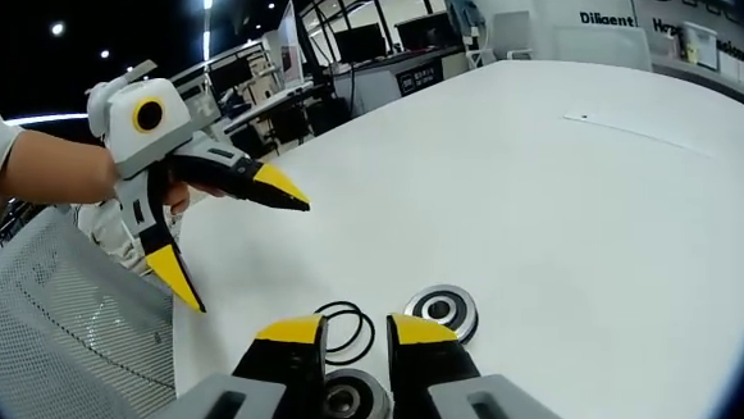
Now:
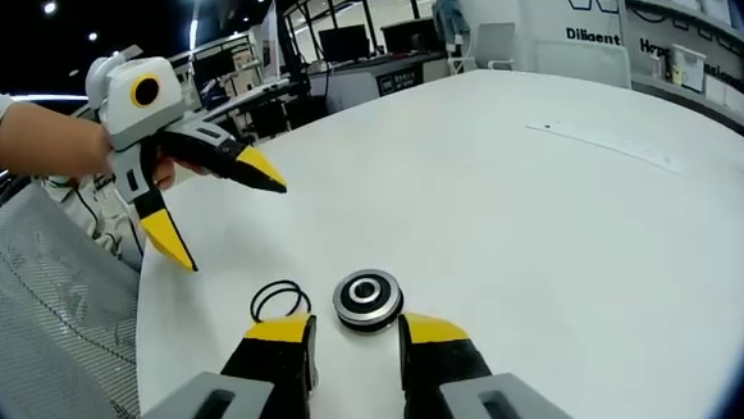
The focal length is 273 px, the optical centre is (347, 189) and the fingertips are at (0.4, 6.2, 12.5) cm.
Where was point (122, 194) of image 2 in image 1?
[128, 226]
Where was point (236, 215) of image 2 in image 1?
[257, 236]
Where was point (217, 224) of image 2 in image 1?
[236, 247]
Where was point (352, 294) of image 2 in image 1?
[426, 314]
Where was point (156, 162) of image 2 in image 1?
[169, 186]
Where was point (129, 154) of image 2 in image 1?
[137, 182]
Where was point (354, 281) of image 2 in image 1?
[425, 300]
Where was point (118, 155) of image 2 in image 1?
[125, 184]
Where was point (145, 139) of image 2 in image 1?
[153, 164]
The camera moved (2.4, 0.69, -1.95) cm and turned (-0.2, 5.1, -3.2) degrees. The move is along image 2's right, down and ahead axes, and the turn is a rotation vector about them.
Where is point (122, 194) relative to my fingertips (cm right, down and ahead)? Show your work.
Match in image 1: (128, 226)
Lens distortion: too large to triangulate
Depth ≈ 15.0 cm
Right of the camera ≈ -16.5 cm
Down from the camera ≈ 0.4 cm
From the fingertips = (right, down, depth) - fingertips = (-16.5, 0.4, 15.0) - (0.4, 6.2, 12.5) = (-16.9, -5.8, 2.5) cm
Between the fingers? no
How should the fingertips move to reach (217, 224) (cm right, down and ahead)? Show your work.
Match in image 1: (236, 247)
Lens distortion: too large to triangulate
Depth ≈ 32.0 cm
Right of the camera ≈ -16.7 cm
Down from the camera ≈ 4.6 cm
From the fingertips = (right, down, depth) - fingertips = (-16.7, 4.6, 32.0) - (0.4, 6.2, 12.5) = (-17.1, -1.6, 19.5) cm
Between the fingers? no
